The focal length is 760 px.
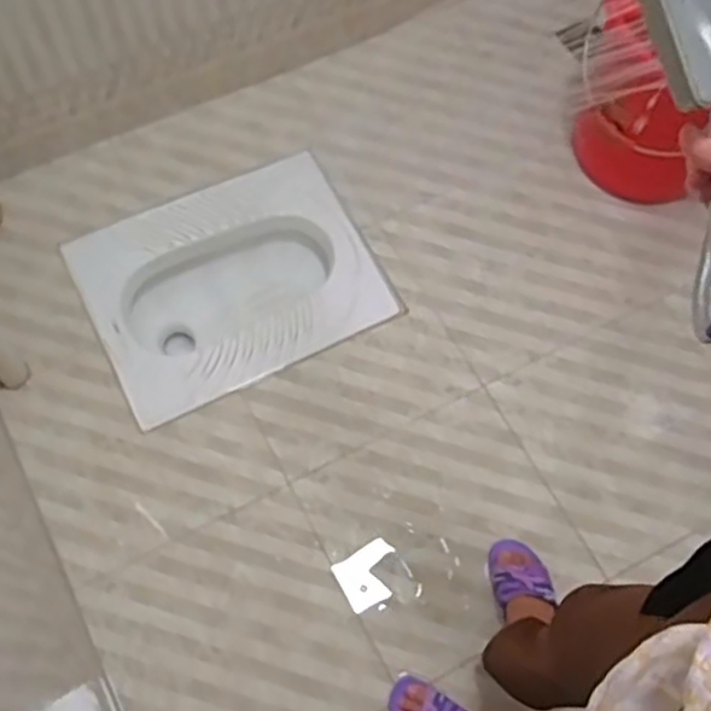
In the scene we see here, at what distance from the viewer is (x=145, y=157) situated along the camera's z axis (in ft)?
5.374

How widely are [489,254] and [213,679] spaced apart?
3.172 feet

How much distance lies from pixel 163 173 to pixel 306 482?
74.2 centimetres

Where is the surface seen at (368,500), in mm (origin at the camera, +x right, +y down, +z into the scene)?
(22, 263, 1342)

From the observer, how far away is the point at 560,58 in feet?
5.971

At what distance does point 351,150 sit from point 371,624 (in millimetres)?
995

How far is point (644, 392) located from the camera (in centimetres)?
143.6

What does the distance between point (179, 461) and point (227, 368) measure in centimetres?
19.6

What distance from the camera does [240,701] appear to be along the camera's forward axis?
1.176 m

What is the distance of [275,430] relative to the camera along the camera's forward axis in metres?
1.378

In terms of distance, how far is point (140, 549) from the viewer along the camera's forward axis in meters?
1.280

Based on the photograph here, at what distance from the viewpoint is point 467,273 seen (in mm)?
1547

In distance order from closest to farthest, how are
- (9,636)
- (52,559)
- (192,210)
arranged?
(9,636) < (52,559) < (192,210)

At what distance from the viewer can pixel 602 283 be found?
155.0cm

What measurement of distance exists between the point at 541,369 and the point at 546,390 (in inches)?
1.70

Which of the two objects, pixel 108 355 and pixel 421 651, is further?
pixel 108 355

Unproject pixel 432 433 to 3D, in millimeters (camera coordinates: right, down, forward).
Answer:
(141, 150, 1402)

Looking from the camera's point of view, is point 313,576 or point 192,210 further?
point 192,210

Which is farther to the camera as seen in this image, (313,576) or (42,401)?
(42,401)

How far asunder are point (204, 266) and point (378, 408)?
49.2 centimetres

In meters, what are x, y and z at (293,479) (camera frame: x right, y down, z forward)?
(-0.112, 0.227, 1.345)

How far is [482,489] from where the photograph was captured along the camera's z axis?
135.7cm

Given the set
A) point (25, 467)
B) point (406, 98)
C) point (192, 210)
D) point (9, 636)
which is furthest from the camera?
point (406, 98)
